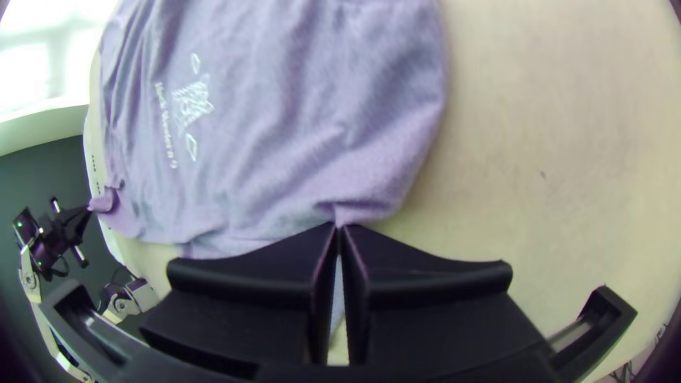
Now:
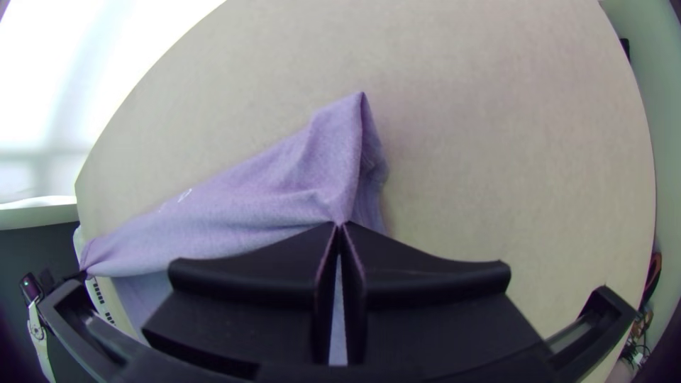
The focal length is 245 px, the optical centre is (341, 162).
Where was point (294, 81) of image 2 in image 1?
out of view
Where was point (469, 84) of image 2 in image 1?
out of view
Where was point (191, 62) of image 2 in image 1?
out of view
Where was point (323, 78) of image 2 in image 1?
out of view
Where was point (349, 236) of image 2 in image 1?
on the gripper
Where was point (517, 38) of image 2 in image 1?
out of view
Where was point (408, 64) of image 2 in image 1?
out of view
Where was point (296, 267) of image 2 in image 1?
on the gripper
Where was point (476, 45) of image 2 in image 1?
out of view
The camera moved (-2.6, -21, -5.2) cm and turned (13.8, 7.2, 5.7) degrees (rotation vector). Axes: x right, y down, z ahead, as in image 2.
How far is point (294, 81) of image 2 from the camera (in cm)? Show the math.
Same point in image 1: out of view, so can't triangulate
Estimated depth ≈ 18.5 cm
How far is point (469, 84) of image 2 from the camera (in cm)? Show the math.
Same point in image 1: out of view, so can't triangulate
Estimated depth ≈ 14.9 cm
